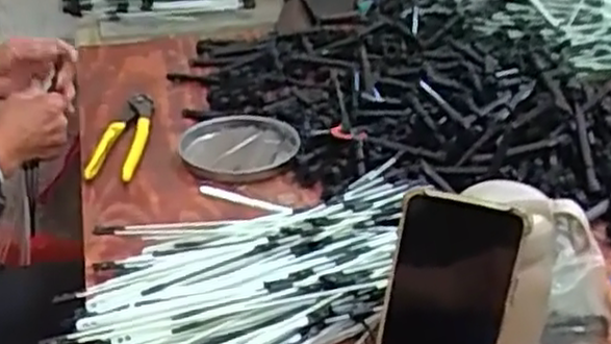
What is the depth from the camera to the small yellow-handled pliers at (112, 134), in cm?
90.3
